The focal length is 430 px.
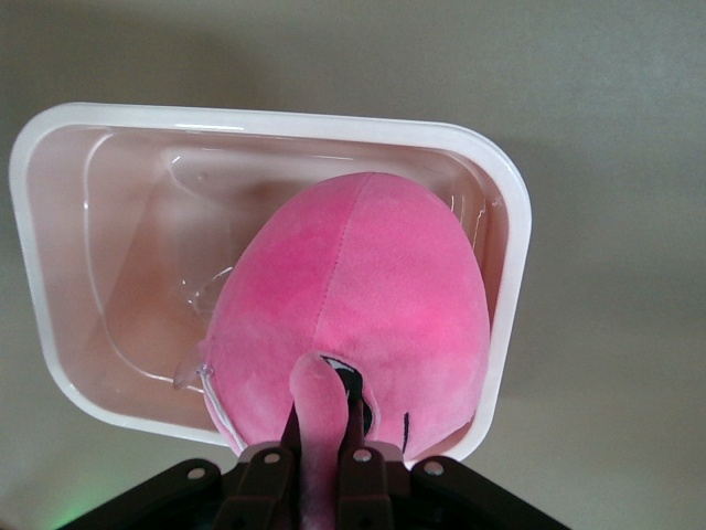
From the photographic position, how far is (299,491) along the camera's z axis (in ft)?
0.400

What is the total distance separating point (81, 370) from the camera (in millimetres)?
328

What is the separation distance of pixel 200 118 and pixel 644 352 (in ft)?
1.392

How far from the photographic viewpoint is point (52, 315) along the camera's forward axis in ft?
1.012

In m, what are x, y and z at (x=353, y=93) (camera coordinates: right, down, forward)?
(-0.002, -0.146, 0.360)

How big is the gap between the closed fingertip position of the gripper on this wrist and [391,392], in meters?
0.027

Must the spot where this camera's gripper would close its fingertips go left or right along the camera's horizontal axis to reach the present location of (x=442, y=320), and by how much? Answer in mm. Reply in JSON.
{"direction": "right", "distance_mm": 50}

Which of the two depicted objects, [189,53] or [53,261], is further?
[189,53]

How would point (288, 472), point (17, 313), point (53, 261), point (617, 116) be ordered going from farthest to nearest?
point (17, 313) → point (617, 116) → point (53, 261) → point (288, 472)

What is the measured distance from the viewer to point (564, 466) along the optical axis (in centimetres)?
44.8

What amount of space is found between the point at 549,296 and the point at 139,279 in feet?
1.247

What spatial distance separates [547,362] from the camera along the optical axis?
0.413 m

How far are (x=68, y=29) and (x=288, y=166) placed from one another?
0.746ft

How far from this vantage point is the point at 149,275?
0.406 meters

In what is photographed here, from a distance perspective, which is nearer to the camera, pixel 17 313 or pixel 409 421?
pixel 409 421

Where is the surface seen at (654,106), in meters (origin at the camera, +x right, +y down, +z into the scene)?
(0.234, -0.125, 0.331)

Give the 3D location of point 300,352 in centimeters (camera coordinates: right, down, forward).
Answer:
(-2.1, 3.3, 16.3)

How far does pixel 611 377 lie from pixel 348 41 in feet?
1.280

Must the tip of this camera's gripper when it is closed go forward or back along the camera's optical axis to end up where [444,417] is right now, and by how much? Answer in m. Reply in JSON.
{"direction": "forward", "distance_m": 0.028}

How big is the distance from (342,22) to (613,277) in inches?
12.59

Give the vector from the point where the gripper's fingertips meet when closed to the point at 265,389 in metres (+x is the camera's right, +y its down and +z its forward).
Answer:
(-0.025, -0.011, 0.004)

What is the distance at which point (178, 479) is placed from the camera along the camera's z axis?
0.349 ft

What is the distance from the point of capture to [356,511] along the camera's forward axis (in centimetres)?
8.8

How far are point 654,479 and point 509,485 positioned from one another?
0.145 metres

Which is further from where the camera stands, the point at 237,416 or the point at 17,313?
the point at 17,313

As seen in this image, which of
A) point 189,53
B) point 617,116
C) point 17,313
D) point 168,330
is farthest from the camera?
point 17,313

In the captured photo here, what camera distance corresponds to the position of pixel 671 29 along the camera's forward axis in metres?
0.314
